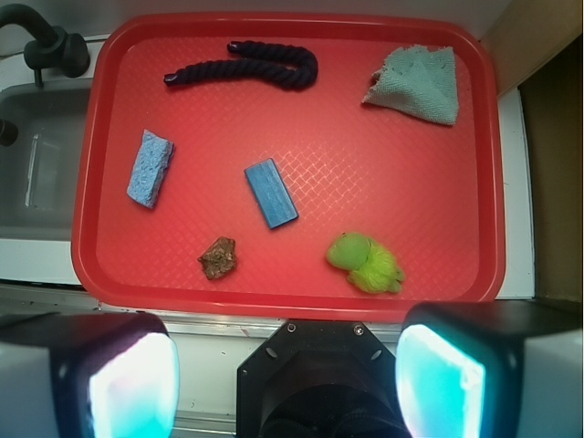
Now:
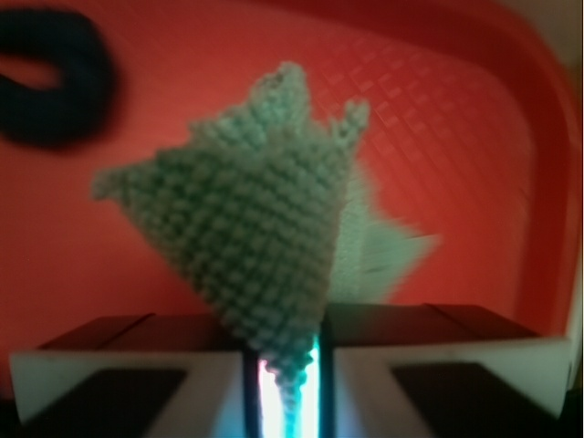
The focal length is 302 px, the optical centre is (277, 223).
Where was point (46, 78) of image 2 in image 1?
[279, 70]
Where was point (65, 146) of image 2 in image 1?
[288, 91]
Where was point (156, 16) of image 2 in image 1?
[309, 47]
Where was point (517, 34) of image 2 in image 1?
[437, 22]
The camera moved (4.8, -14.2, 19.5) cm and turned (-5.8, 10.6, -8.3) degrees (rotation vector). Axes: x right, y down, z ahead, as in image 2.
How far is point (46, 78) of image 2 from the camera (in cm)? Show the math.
In image 1: (279, 70)
Lens distortion: too large to triangulate
Estimated depth ≈ 9.1 cm
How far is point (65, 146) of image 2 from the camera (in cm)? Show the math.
In image 1: (288, 91)
Lens distortion: too large to triangulate
Estimated depth ≈ 9.6 cm
